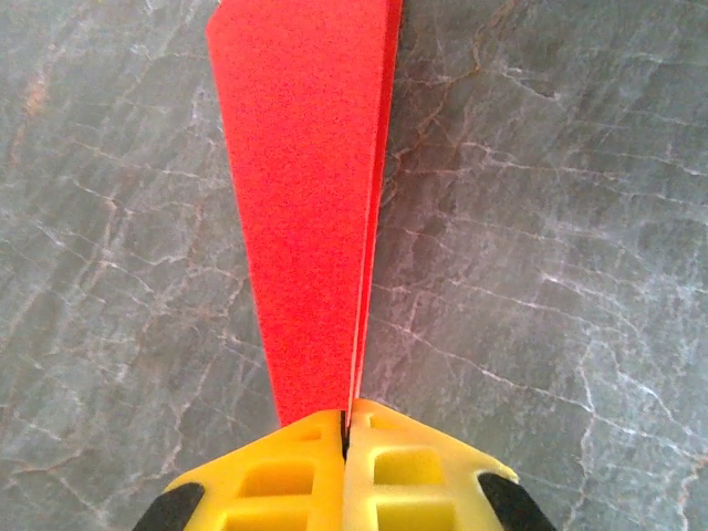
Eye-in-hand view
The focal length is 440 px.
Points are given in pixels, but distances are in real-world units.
Straight-line distance, the point at (74, 424) to the point at (251, 256)? 7.8 cm
Is the point at (152, 48) located more distant from the camera compared to the point at (438, 371)? Return a boolean. True
distance from camera to the point at (74, 424)? 13.4 cm
Please tell me the depth of the point at (175, 97) as seen from the camera. 15.5 cm
Estimate how far the point at (470, 157) lies from the point at (175, 97) in the physical scene. 10.8 cm
Tell me which of the point at (251, 256) and the point at (474, 366) sits nearer to the lens. The point at (474, 366)
Roughly how far is the point at (152, 48) from the point at (438, 371) in the actual scene? 15.9 cm
camera to the point at (470, 157) distance pls 11.6 cm
